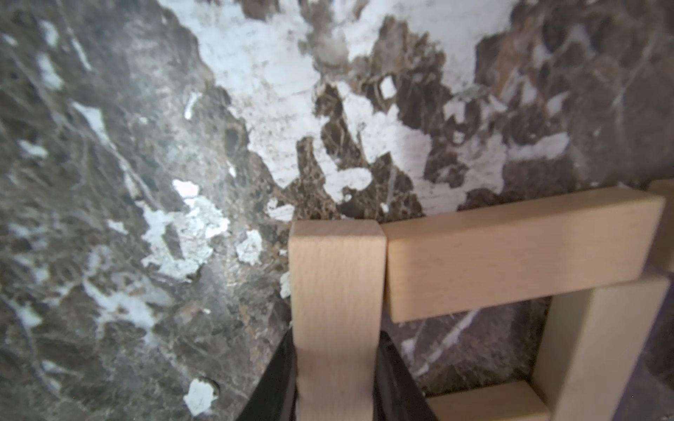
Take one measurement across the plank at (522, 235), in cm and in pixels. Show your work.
Real size: about 3.1 cm
Edge pixels: (517, 202), (532, 297)
Size in pixels = sqrt((532 - 517)^2 + (297 - 202)^2) = 96 px
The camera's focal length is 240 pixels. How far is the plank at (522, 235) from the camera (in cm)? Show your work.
Depth = focal length * real size / size in pixels = 240 * 3.1 / 96 = 7.8 cm
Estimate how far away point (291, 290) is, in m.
0.07
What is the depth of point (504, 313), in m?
0.10
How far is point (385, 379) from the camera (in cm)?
7.2
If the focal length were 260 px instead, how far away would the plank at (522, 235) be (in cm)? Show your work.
Depth = focal length * real size / size in pixels = 260 * 3.1 / 96 = 8.4 cm
